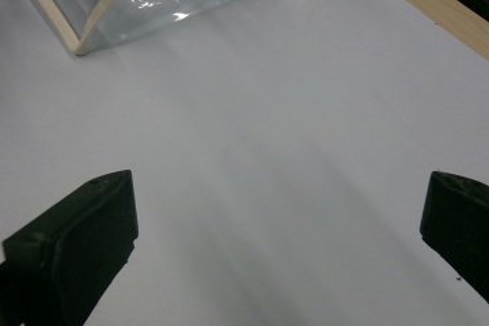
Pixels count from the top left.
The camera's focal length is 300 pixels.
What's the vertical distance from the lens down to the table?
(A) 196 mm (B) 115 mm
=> (A) 196 mm
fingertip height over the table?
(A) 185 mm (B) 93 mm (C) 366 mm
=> (B) 93 mm
